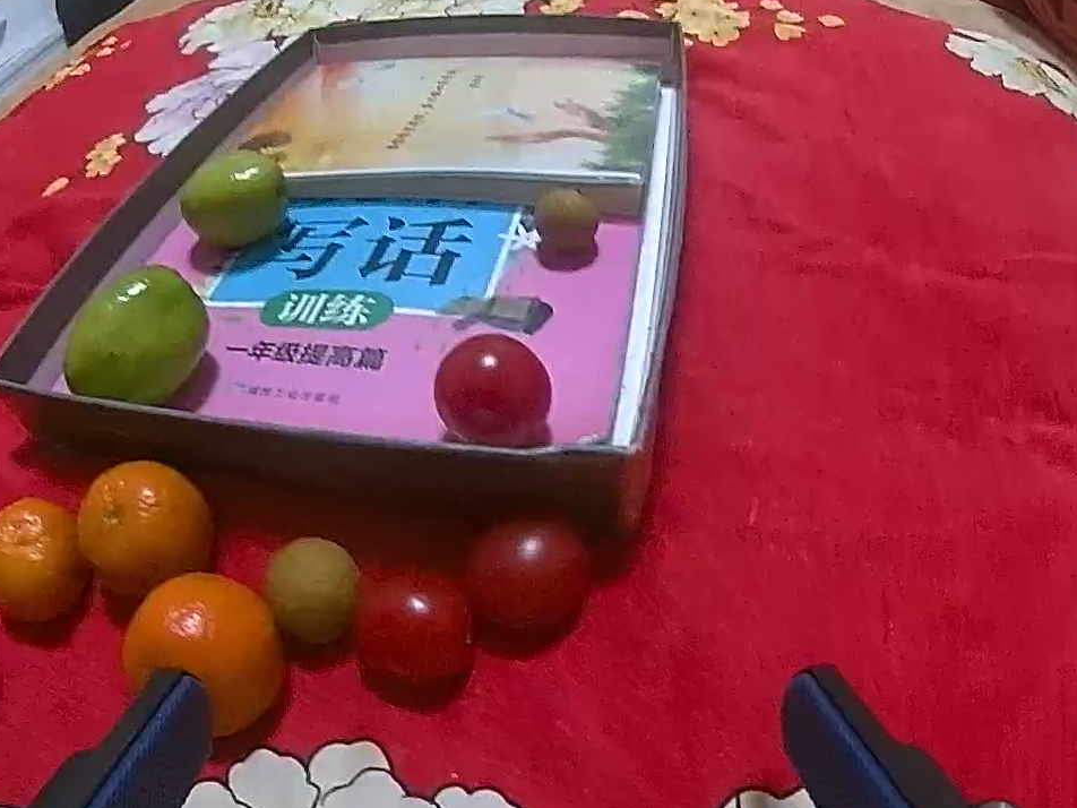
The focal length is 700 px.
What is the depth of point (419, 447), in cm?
15.9
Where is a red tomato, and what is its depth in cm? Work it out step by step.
Pixel: (493, 389)
Opposite edges: (434, 390), (551, 390)
Span in the image = 551 - 434 = 117 px
Actual span ~ 3.0 cm
Depth = focal length * actual span / span in the image = 700 * 3.0 / 117 = 17.9 cm
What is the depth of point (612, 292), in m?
0.23
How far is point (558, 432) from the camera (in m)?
0.20
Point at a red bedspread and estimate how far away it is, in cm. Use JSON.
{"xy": [990, 445], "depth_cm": 17.6}
